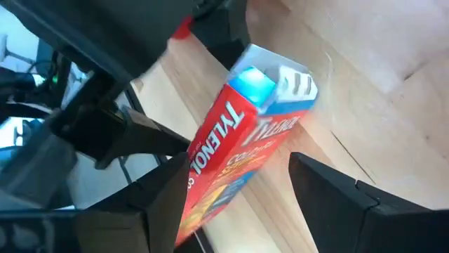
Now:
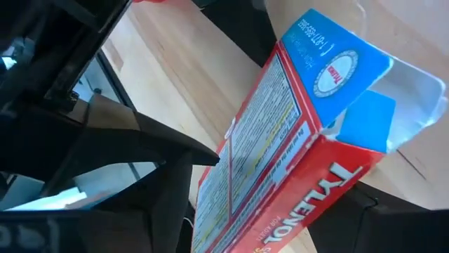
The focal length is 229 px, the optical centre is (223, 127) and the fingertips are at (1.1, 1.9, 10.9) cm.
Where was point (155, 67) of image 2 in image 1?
[170, 90]
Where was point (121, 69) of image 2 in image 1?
[141, 91]
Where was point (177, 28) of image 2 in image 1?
[191, 60]
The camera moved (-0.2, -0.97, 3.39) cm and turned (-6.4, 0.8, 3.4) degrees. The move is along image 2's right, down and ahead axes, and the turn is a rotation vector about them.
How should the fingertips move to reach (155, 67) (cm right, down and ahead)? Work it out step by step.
Same point in image 1: (170, 90)
Lens distortion: small
Without the rotation = (170, 90) rotated by (6.4, -0.8, -3.4) degrees = (162, 66)
Shift in x = 162 - 155 = 7 px, too small to triangulate
Depth ≈ 20.4 cm
Right of the camera = (x - centre x) · depth / focal length = (155 - 223) · 20.4 / 229 = -6.1 cm
Down from the camera = (y - centre y) · depth / focal length = (67 - 127) · 20.4 / 229 = -5.3 cm
From the fingertips = (right, down, depth) - fingertips = (-6.1, -5.3, 20.4) - (1.1, 1.9, 10.9) = (-7.2, -7.2, 9.5) cm
If I closed now, would that point be between the fingertips? no
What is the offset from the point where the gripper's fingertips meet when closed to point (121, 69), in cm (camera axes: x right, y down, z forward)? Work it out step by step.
Same point in image 1: (141, 91)
Lens distortion: small, but the shift is too small to rely on once the turn is undone
Depth ≈ 24.3 cm
Right of the camera = (x - centre x) · depth / focal length = (121 - 223) · 24.3 / 229 = -10.8 cm
Down from the camera = (y - centre y) · depth / focal length = (69 - 127) · 24.3 / 229 = -6.2 cm
From the fingertips = (right, down, depth) - fingertips = (-10.8, -6.2, 24.3) - (1.1, 1.9, 10.9) = (-11.9, -8.1, 13.4) cm
If I closed now, would that point be between the fingertips? no
